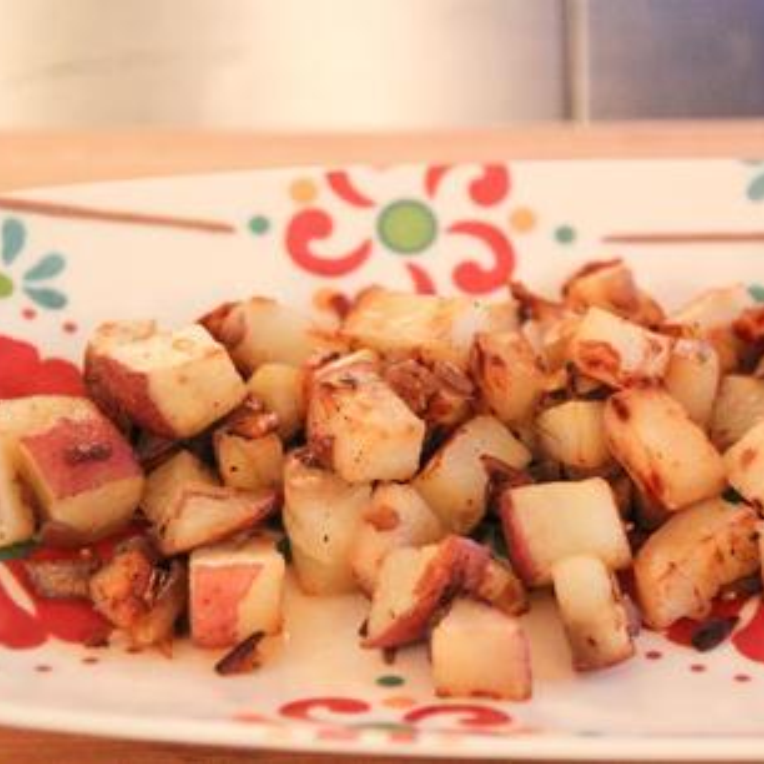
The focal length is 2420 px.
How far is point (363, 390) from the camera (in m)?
0.386
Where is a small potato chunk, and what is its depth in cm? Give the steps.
Location: (423, 325)
Edges: (345, 320), (513, 328)
Size in the image = sqrt((513 - 345)^2 + (328 - 320)^2) = 168 px
Real size ≈ 2.9 cm
Depth = focal length * real size / size in the image = 2420 * 2.9 / 168 = 41.8 cm
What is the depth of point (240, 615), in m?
0.368
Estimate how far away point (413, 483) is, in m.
0.387
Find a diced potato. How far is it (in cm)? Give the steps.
Location: (166, 378)
Edges: (88, 360), (243, 395)
Size in the image = sqrt((243 - 88)^2 + (395 - 360)^2) = 159 px
Real size ≈ 2.6 cm
Depth = focal length * real size / size in the image = 2420 * 2.6 / 159 = 39.6 cm
